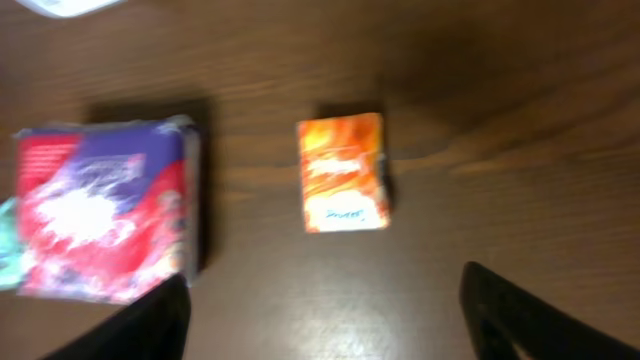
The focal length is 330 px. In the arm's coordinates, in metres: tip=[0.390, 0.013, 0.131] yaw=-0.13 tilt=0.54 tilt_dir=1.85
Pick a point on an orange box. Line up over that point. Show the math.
Orange box: pixel (345, 203)
Spot straight below the gripper: (363, 240)
Offset right in the image ≈ -0.007 m
Offset up in the image ≈ 0.026 m
Image right, in the arm's axes = (cos(yaw), sin(yaw)) = (cos(-0.13), sin(-0.13)) = (0.992, -0.130)
Image up, in the arm's axes = (-sin(yaw), cos(yaw)) = (0.130, 0.992)
Move = offset right * image right + offset up * image up = -0.007 * (0.992, -0.130) + 0.026 * (0.130, 0.992) = (-0.004, 0.027) m
Target = tip + move = (0.390, 0.013) + (-0.004, 0.027) = (0.386, 0.040) m
Length of the move = sqrt((-0.004)^2 + 0.027^2) = 0.027 m
Already lined up (within 0.02 m)? 0.027 >= 0.02, so no
